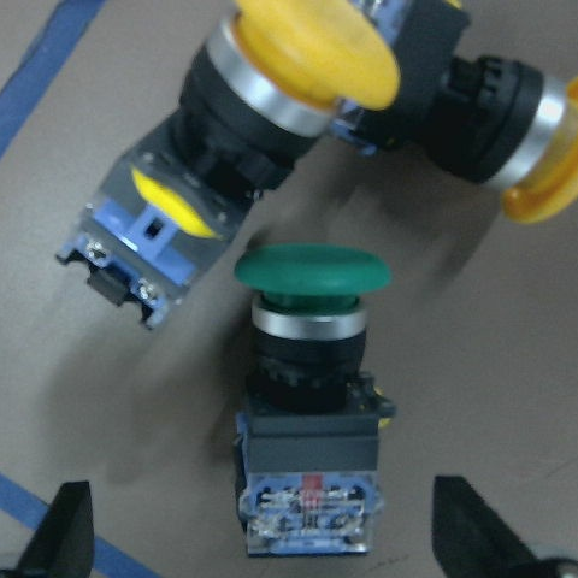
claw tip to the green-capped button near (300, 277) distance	0.070m
